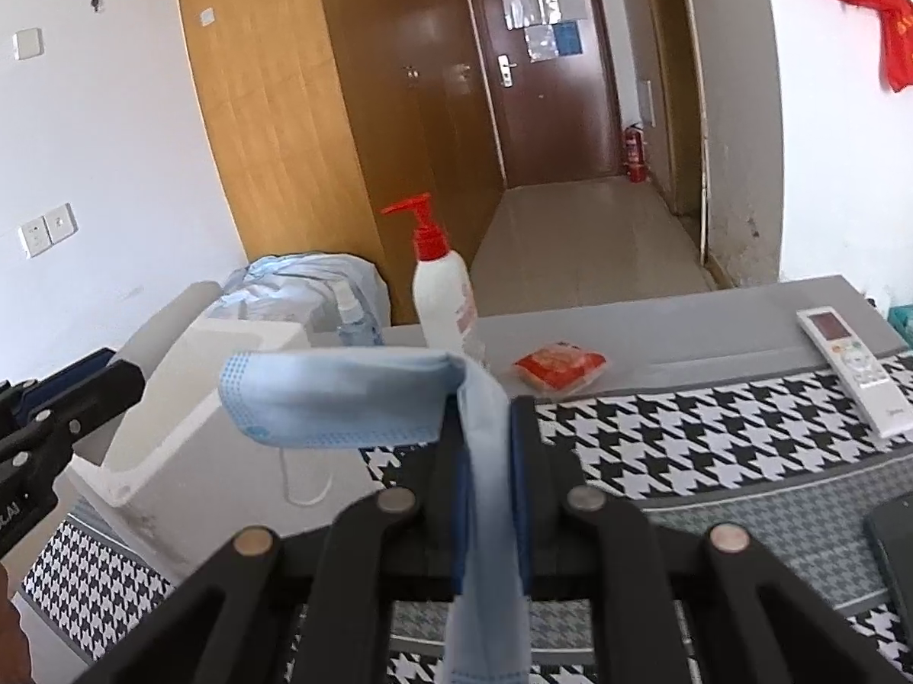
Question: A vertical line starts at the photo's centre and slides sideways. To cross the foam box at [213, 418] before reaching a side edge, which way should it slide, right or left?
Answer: Left

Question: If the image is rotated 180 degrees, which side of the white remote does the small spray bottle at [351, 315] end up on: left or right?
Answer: Right

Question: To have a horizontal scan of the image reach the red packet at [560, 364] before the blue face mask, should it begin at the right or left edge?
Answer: Right

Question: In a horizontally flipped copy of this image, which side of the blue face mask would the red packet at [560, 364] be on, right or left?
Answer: Left

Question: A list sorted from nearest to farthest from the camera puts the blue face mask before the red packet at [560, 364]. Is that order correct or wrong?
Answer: Correct

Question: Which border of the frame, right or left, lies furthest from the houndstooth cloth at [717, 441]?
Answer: Left

